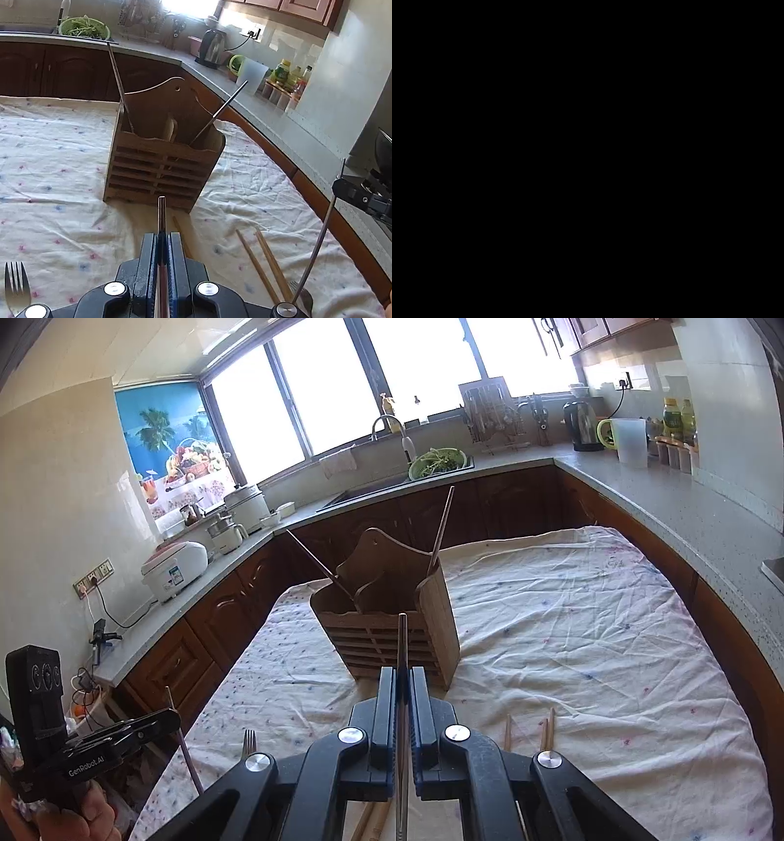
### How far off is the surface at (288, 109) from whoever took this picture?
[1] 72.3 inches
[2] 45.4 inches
2

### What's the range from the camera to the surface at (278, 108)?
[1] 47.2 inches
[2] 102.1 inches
1

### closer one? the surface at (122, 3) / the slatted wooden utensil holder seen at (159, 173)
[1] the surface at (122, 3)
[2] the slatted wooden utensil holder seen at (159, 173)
2

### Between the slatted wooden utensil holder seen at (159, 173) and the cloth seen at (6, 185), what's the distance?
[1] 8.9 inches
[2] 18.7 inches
1

